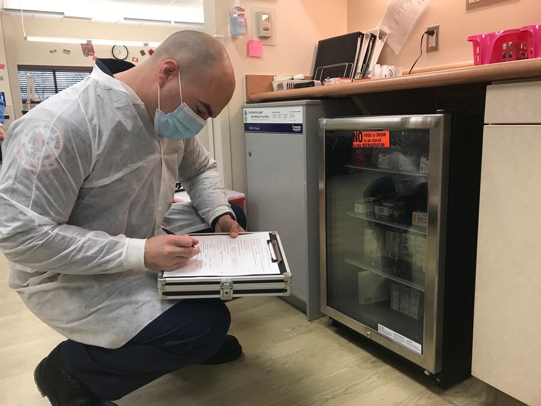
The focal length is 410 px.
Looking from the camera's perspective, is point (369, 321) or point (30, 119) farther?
point (369, 321)

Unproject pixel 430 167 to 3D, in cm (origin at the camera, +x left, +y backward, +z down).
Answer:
(-45, -116, -10)

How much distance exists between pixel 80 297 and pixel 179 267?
0.26 metres

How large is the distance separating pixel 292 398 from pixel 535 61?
1.09 metres

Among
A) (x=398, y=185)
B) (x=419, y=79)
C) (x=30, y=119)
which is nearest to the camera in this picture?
(x=30, y=119)

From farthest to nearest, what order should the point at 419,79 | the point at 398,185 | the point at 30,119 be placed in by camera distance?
the point at 398,185 → the point at 419,79 → the point at 30,119

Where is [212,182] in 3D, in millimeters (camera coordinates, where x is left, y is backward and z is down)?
(206, -1474, -73)

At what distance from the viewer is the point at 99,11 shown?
21.0 ft

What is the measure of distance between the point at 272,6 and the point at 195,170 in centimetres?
107

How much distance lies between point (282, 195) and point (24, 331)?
1188mm

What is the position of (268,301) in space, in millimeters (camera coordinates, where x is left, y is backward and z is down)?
(8, -1925, 458)

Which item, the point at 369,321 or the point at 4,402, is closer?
the point at 4,402

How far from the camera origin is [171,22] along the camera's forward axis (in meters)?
7.27

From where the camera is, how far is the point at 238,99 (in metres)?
2.06

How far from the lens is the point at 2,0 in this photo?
5523mm

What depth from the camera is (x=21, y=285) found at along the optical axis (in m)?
1.11

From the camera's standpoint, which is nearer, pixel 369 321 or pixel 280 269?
pixel 280 269

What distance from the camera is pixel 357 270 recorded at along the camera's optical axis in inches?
64.4

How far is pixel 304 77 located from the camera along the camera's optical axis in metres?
2.24

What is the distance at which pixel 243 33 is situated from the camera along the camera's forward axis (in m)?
1.98

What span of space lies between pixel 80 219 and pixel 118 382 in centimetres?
43

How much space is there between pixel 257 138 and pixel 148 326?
112cm

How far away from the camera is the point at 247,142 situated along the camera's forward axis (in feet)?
6.63
